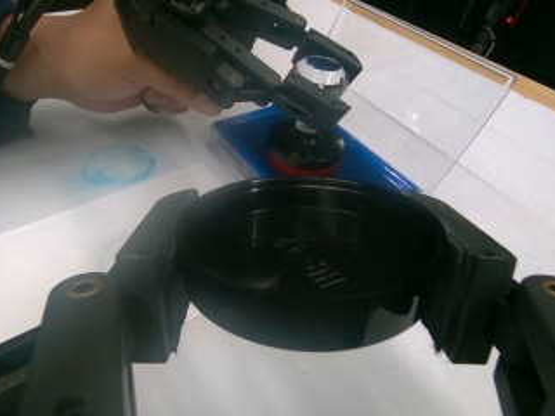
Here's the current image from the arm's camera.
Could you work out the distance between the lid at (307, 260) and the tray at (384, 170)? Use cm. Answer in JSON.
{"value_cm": 16}
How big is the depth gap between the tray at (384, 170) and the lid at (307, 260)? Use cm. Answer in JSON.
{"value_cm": 14}
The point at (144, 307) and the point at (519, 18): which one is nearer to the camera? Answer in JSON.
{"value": "point at (144, 307)"}
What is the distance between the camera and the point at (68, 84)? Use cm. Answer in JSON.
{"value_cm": 23}
